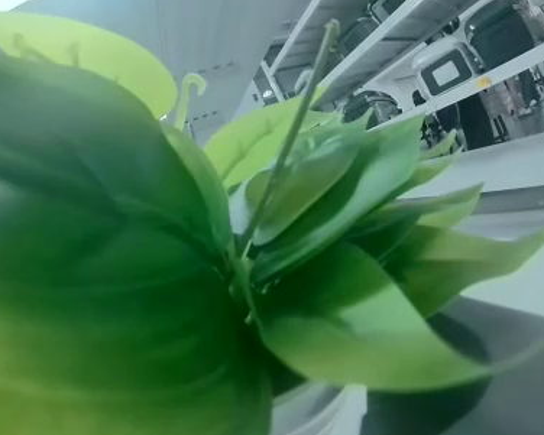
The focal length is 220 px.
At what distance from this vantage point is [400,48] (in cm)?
109.4

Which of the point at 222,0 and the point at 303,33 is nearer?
the point at 303,33

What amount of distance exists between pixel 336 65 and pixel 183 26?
1730 mm

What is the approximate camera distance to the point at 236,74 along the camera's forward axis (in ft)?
9.87

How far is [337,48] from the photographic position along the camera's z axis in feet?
3.72

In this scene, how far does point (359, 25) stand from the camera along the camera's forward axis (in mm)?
922

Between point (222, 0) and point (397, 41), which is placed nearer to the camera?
point (397, 41)

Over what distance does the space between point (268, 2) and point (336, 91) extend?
1460 millimetres

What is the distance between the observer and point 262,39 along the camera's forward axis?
2383mm

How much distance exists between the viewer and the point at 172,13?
138.9cm

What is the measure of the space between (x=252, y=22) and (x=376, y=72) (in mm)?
1694

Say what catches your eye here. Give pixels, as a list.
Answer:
- leaves (55,286)

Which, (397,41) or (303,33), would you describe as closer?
(397,41)

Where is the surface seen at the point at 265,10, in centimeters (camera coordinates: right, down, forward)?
(3.8, -234.0, 184.0)

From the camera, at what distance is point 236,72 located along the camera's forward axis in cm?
296.0

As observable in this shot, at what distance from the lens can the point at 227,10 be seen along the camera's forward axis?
1660 millimetres

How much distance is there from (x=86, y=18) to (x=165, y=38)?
0.90m

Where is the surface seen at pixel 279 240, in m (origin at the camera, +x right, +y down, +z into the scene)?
(0.004, 0.010, 0.100)
